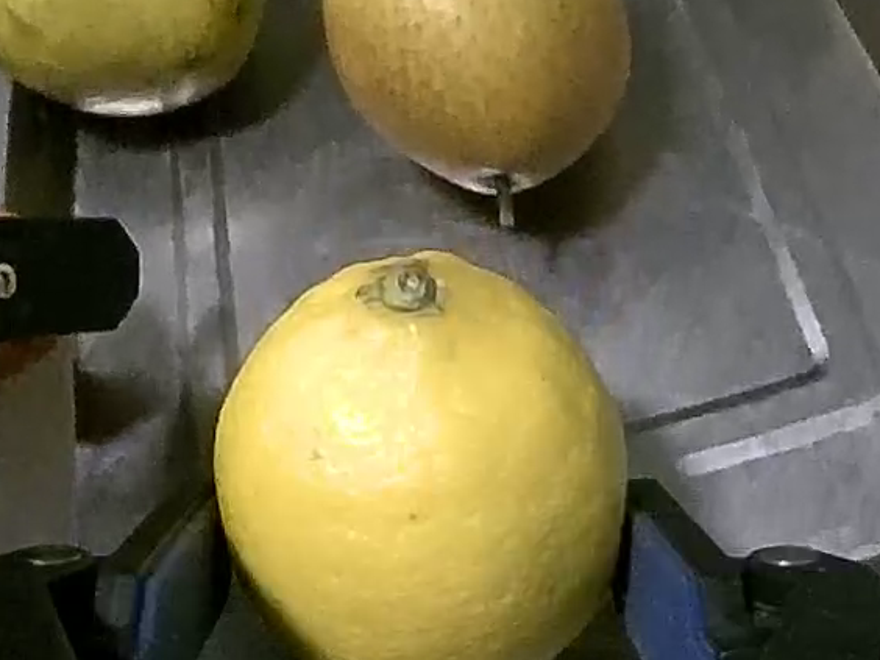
Q: Of the two, the lemon and the pear, which is closest to the camera? Reply in plain English.
A: That's the lemon.
Q: Not the length, the width: how wide is the lemon? Reply in plain English.
A: 4.5 centimetres wide.
Q: Not the pixel distance, the real one: how far is the lemon at x=420, y=478 from the pear at x=475, y=10? Reply in plain English.
A: Looks like 9.6 centimetres.
